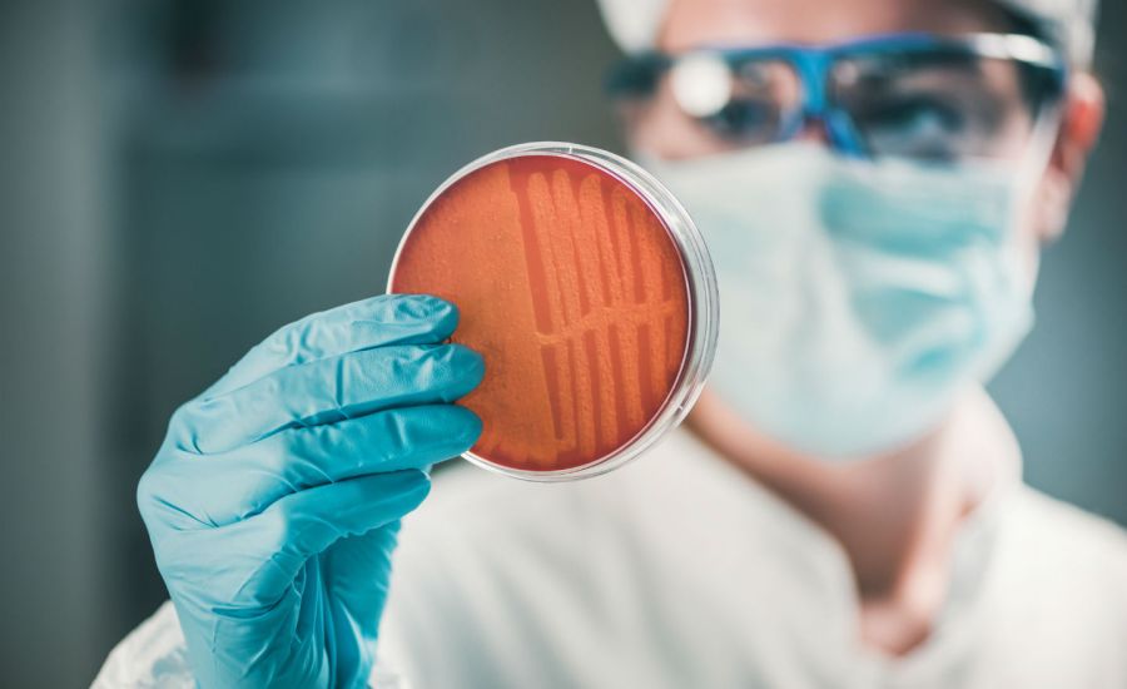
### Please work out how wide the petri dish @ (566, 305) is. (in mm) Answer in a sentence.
The width across the petri dish @ (566, 305) works out to 86mm.

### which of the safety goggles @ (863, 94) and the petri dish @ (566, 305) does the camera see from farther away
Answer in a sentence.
Between the safety goggles @ (863, 94) and the petri dish @ (566, 305), the more distant from the lens is the safety goggles.

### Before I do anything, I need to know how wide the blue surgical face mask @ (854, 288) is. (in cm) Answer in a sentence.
The estimated width of the blue surgical face mask @ (854, 288) is 14.8cm.

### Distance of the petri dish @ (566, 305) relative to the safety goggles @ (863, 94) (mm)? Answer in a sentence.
The segment joining the safety goggles @ (863, 94) and the petri dish @ (566, 305) has a length of 187mm.

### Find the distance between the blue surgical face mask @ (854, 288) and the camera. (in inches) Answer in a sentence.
The blue surgical face mask @ (854, 288) is at a depth of 19.9in.

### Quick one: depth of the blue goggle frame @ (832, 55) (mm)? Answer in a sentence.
Relative to the camera, the blue goggle frame @ (832, 55) sits at a depth of 501mm.

